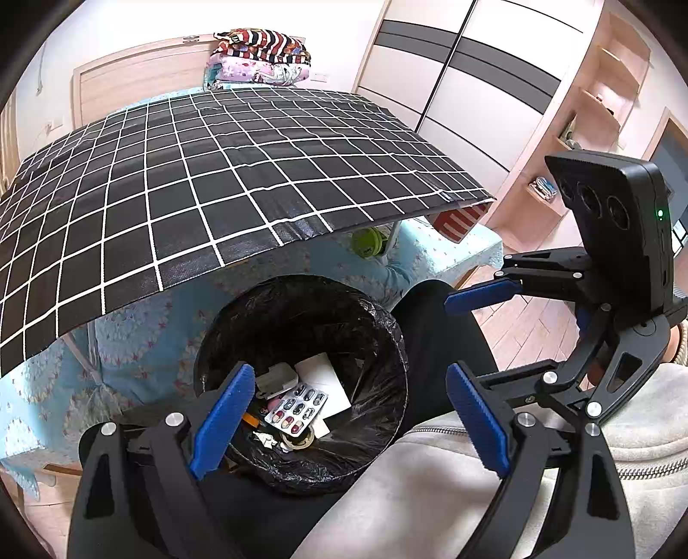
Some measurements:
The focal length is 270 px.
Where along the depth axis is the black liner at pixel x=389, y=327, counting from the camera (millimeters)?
Around 321 mm.
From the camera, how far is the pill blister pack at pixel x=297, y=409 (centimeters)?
Around 35.1 cm.
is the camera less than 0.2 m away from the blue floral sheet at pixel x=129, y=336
No.
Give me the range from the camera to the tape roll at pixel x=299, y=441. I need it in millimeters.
Around 336 mm.
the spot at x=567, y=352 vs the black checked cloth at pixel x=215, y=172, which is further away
The spot at x=567, y=352.
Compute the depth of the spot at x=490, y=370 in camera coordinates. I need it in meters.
Around 0.379 m.
